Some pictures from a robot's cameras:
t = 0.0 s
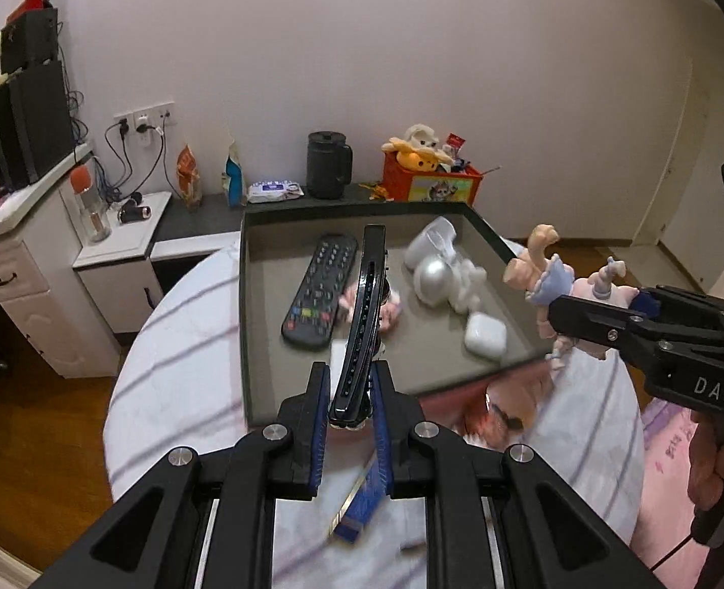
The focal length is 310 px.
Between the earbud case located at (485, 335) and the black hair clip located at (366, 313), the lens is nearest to the black hair clip.
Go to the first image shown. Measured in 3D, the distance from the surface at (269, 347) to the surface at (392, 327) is 0.115m.
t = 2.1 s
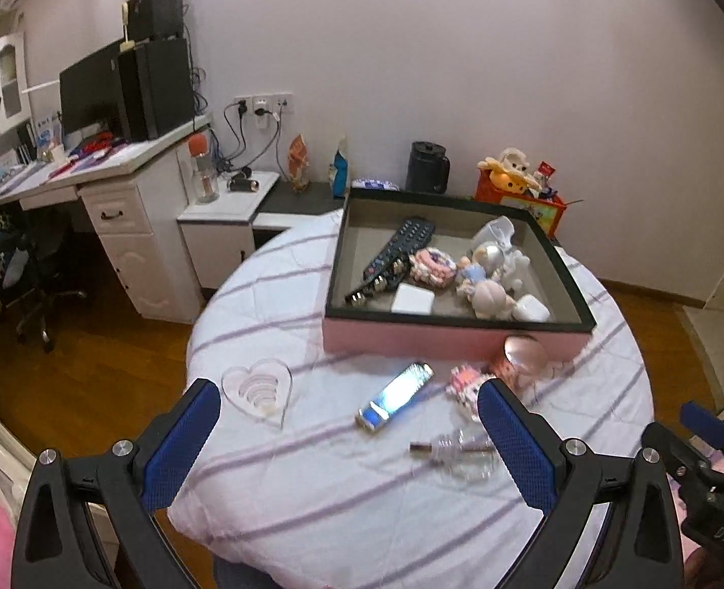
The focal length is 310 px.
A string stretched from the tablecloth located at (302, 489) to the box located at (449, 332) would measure 0.177m.
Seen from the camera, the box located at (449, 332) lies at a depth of 0.265m.
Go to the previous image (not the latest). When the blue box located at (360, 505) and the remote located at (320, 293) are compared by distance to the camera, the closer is the blue box.
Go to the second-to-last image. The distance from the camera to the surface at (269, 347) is 0.262m.
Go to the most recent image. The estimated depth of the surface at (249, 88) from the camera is 0.979m.
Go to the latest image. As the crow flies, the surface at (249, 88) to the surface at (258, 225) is 0.588m.
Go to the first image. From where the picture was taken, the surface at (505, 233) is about 1.644m away.
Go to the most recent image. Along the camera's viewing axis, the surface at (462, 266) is 0.346m out.
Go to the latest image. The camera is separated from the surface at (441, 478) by 0.207m.
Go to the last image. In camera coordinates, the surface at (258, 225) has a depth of 0.999m.
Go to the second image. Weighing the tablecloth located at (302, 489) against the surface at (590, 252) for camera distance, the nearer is the tablecloth located at (302, 489).
